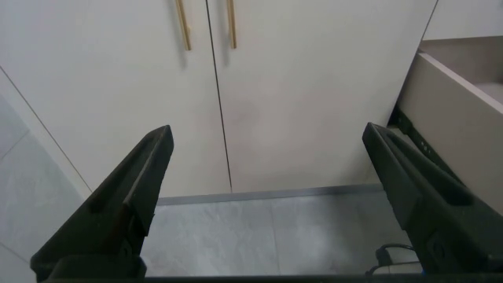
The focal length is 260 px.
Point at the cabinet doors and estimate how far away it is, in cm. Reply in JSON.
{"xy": [212, 86], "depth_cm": 51.8}
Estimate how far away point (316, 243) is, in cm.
74.6
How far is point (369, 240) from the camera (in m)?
0.74
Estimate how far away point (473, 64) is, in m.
0.65
